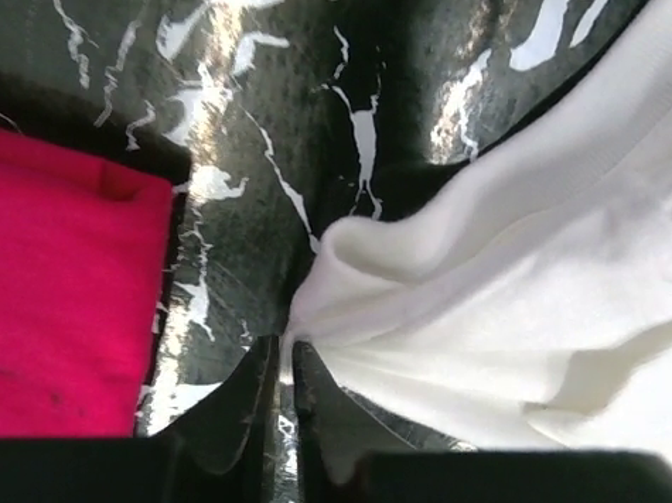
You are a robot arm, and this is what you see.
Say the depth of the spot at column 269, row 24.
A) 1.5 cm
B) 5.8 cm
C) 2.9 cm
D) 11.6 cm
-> D
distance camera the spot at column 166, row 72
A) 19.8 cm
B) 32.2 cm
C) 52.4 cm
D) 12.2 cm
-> D
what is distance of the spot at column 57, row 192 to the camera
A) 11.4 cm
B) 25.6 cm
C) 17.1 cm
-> A
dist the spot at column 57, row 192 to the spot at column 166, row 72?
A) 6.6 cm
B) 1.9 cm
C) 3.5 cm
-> C
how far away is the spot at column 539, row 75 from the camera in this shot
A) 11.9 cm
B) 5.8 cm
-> A
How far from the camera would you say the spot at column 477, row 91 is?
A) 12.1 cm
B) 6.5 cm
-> A
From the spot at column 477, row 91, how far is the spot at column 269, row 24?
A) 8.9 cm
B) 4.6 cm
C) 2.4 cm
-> B
